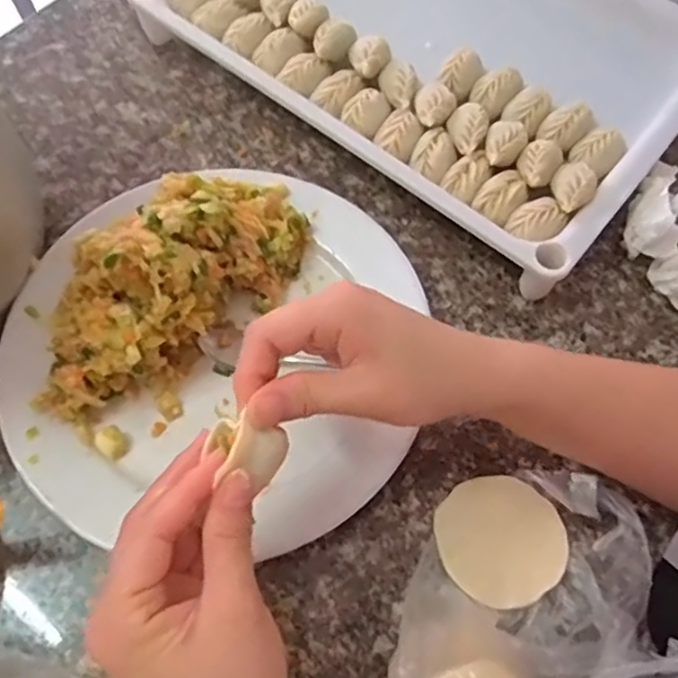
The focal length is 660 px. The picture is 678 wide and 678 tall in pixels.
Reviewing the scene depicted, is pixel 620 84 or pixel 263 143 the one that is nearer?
pixel 263 143

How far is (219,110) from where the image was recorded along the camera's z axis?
50.2 centimetres

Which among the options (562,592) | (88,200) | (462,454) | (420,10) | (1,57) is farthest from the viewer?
(420,10)

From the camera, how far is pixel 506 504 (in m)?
0.38

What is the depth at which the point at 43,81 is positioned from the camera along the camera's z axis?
51.1cm

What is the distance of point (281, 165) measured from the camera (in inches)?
18.79

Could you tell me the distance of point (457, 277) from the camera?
0.44 metres

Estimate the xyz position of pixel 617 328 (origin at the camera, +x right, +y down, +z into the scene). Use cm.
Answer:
(18.2, -0.7, 42.5)

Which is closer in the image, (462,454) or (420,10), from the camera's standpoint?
(462,454)

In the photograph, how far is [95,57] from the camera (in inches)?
20.57

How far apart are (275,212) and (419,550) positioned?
0.727 ft

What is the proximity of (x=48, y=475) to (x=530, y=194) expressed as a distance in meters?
0.34

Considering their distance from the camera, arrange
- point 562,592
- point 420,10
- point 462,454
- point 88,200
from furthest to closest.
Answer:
1. point 420,10
2. point 88,200
3. point 462,454
4. point 562,592

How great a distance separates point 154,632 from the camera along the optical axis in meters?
0.25

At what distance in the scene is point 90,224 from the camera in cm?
41.9

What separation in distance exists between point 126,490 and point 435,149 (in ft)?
0.92

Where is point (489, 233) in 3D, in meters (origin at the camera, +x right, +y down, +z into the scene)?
(0.093, -0.065, 0.406)

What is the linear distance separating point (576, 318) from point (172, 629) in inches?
12.05

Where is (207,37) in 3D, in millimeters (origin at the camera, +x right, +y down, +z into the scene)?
(-93, -214, 475)

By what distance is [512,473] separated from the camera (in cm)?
38.4

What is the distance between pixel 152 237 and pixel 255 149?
152 millimetres

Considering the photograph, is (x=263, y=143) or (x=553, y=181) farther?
(x=263, y=143)

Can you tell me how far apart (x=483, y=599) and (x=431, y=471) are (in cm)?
7.5
